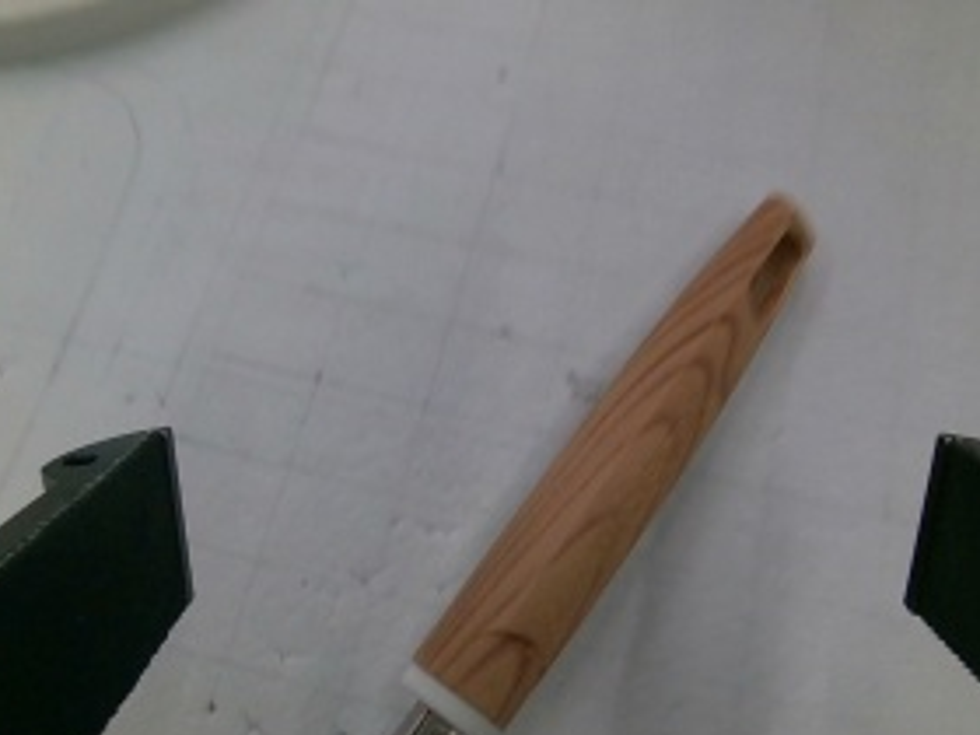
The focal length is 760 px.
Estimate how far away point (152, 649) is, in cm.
8.6
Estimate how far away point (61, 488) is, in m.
0.077
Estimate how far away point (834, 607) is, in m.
0.144
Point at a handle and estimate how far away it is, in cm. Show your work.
Position in the image: (624, 474)
Endpoints: (577, 430), (666, 493)
Size in the image = √((666 − 577)² + (493 − 430)²) = 109 px
Actual size ≈ 1.9 cm
Distance from the camera = focal length × actual size / size in the image = 760 × 1.9 / 109 = 13.2 cm
